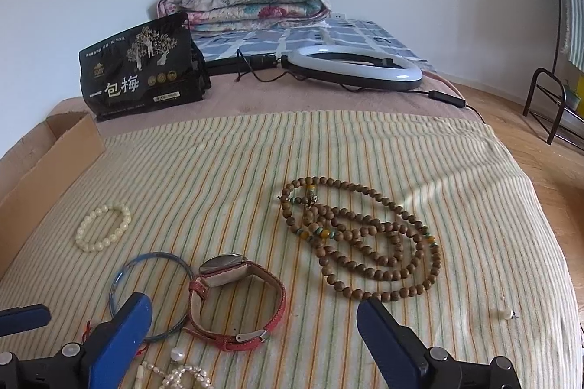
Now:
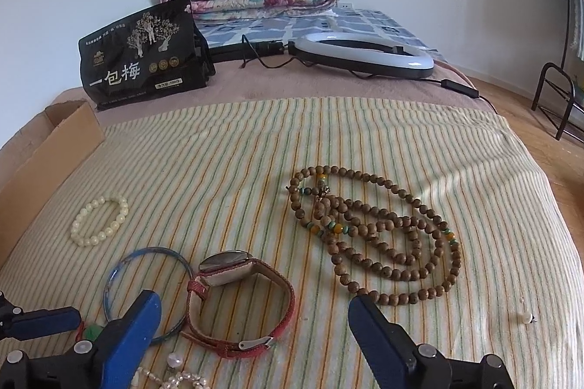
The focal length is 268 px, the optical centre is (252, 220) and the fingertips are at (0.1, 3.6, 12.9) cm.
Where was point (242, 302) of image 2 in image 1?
[238, 300]
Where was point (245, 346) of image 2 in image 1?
[242, 339]
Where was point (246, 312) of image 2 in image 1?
[242, 309]
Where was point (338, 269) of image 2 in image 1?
[324, 270]
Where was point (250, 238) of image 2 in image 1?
[245, 243]
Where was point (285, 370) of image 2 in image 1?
[278, 361]
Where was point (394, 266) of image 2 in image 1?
[377, 267]
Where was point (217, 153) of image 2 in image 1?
[214, 165]
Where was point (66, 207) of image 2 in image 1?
[69, 215]
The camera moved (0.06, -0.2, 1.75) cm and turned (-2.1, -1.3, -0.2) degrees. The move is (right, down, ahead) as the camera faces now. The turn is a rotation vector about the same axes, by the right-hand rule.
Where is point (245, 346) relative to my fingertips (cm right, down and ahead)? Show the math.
Match in image 1: (242, 339)
Lens distortion: small
With the camera's turn undone = (242, 339) rotated by (2.1, 1.3, 0.2) degrees = (248, 327)
Shift in y = 327 - 346 = -19 px
Pixels from centre = 327 - 220 = 107 px
Depth = (focal length · move down - pixels from centre · move ahead) / shift = (268 · (-0.2) - 107 · 1.75) / (-19) = (-53.6 - 187.25) / (-19) = -240.85 / (-19) = 12.7 cm
Right of the camera ≈ -0.3 cm
Down from the camera ≈ 6.5 cm
From the fingertips = (right, down, depth) - fingertips = (-0.3, 6.5, 12.7) - (0.1, 3.6, 12.9) = (-0.4, 2.9, -0.2) cm
Between the fingers? no
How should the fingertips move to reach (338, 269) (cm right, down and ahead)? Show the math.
Match in image 1: (324, 270)
Lens distortion: small
With the camera's turn undone = (324, 270) rotated by (2.1, 1.3, 0.2) degrees = (330, 260)
Shift in y = 260 - 269 = -9 px, too small to triangulate
Depth ≈ 14.4 cm
Right of the camera ≈ 4.9 cm
Down from the camera ≈ 2.8 cm
From the fingertips = (right, down, depth) - fingertips = (4.9, 2.8, 14.4) - (0.1, 3.6, 12.9) = (4.8, -0.8, 1.5) cm
Between the fingers? no
